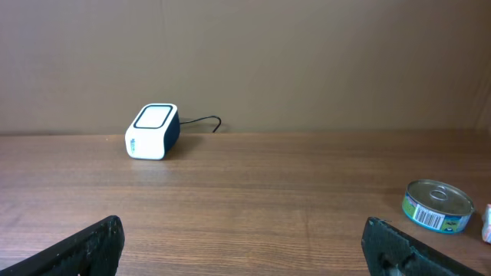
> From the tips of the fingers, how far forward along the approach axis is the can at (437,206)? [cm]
19.0
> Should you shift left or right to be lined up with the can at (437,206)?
right
